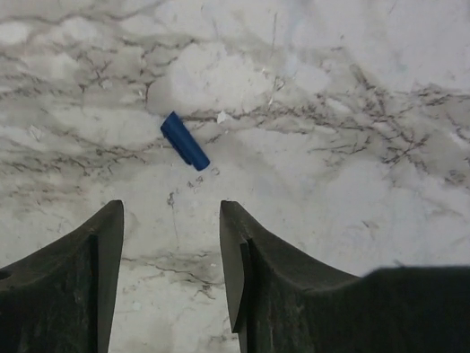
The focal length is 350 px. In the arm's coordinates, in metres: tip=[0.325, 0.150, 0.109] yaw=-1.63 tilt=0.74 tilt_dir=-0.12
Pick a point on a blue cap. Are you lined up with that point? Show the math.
Blue cap: pixel (185, 140)
Spot straight below the gripper: (168, 171)
Error right in the picture ≈ 0.011 m
Error up in the picture ≈ 0.022 m
Picture right, in the arm's axes = (cos(yaw), sin(yaw)) = (cos(-1.63), sin(-1.63)) = (-0.059, -0.998)
Picture up, in the arm's axes = (-sin(yaw), cos(yaw)) = (0.998, -0.059)
Move = error right × picture right + error up × picture up = 0.011 × (-0.059, -0.998) + 0.022 × (0.998, -0.059) = (0.021, -0.012) m
New position = tip + move = (0.325, 0.150) + (0.021, -0.012) = (0.346, 0.138) m
Length of the move = √(0.021² + (-0.012)²) = 0.024 m
Lined up (within 0.02 m)? 0.024 ≥ 0.02, so no
